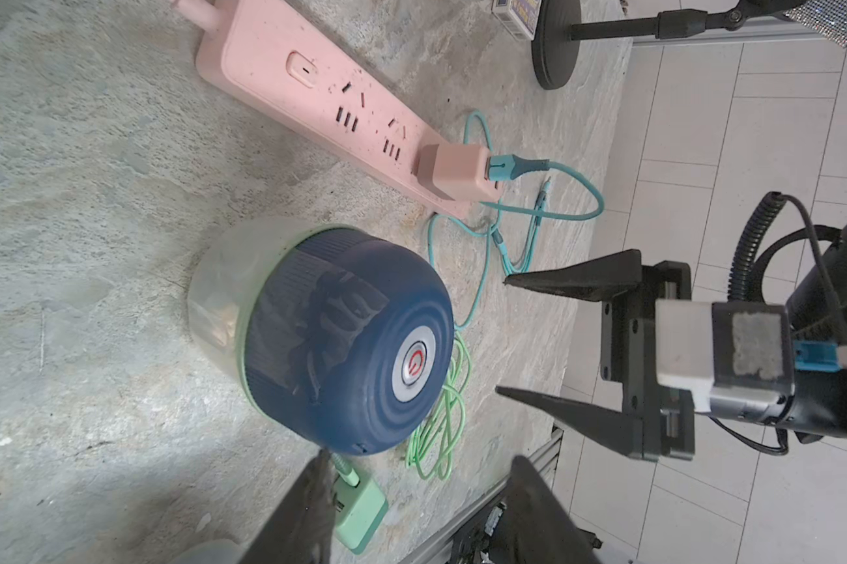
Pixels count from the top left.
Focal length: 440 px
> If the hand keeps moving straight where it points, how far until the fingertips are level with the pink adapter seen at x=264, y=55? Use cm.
That'd be 14.1 cm.
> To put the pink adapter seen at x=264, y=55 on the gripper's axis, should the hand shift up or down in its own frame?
It's up.
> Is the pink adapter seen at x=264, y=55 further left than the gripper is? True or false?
True
